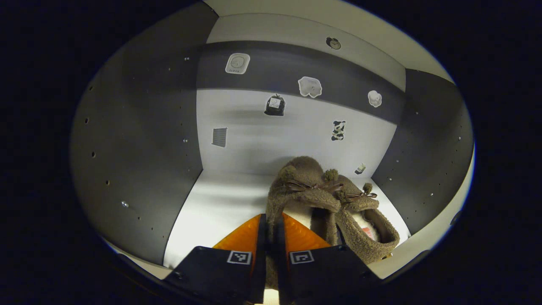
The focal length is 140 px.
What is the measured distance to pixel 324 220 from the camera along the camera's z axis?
13.2 centimetres

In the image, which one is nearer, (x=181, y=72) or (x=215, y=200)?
(x=181, y=72)

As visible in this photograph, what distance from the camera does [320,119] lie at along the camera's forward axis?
0.260 metres

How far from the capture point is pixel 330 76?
0.677 feet

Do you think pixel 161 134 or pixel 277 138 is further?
pixel 277 138

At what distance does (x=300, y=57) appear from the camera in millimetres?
184

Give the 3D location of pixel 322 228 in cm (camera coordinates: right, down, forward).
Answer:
(5.9, 9.4, 12.5)

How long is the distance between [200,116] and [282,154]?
201 millimetres

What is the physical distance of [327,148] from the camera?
30.1cm

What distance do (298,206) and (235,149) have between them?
7.73 inches

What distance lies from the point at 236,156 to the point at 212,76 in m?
0.199

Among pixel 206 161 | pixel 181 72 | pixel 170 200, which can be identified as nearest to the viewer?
pixel 181 72

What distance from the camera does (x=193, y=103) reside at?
0.207 meters

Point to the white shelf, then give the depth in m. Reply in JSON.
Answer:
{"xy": [211, 207], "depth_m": 0.219}

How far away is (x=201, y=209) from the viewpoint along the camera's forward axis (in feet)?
0.685

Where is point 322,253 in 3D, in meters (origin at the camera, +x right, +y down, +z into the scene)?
(0.030, 0.065, 0.055)

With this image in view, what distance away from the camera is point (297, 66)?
0.195 meters

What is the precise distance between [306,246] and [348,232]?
114 mm
